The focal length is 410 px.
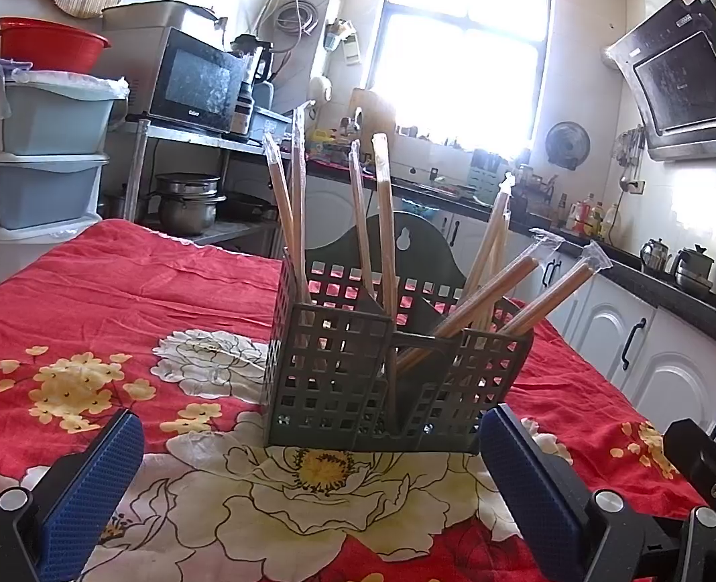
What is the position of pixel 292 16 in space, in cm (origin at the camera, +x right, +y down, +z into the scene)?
(-30.8, -151.2, 189.2)

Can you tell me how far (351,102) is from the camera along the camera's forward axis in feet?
7.711

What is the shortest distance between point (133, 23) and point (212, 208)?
0.689 meters

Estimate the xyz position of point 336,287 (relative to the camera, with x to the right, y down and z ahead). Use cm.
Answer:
(-1.5, -0.2, 30.4)

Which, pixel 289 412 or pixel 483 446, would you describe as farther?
pixel 289 412

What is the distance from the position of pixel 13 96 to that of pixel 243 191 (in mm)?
1570

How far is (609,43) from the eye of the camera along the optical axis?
2.011 meters

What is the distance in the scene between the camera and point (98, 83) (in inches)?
26.51

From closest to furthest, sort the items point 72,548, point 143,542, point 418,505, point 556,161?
point 72,548 < point 143,542 < point 418,505 < point 556,161

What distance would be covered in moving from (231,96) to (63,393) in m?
1.214

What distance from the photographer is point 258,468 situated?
0.224 m

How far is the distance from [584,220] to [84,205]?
218.9 centimetres

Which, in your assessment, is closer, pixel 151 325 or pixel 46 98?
pixel 151 325

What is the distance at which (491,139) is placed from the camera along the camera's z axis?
7.818 ft

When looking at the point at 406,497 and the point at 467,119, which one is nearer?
the point at 406,497

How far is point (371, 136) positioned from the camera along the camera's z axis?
2.363 meters

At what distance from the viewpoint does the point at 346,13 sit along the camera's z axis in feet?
7.434

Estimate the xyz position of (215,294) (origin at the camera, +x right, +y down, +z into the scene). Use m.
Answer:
(-0.167, 0.004, 0.466)

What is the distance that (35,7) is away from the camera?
64.4cm

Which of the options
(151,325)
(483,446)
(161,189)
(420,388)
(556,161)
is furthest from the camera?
(556,161)

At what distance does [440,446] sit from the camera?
0.945 feet

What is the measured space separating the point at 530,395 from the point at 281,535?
0.326 metres

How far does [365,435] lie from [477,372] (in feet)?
0.288
